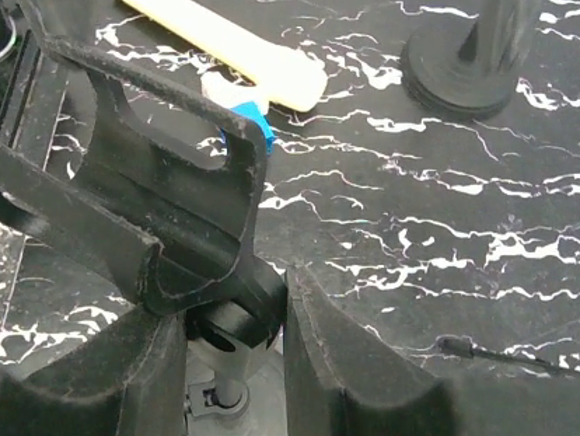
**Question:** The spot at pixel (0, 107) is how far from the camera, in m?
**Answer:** About 0.459m.

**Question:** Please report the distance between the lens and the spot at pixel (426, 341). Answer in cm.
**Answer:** About 43.2cm.

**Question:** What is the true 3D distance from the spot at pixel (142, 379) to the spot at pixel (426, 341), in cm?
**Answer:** About 38.7cm.

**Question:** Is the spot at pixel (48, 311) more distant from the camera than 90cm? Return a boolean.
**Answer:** False

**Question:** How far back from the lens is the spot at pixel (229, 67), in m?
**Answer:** About 0.505m.

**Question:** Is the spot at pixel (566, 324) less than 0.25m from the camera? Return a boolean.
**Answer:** False

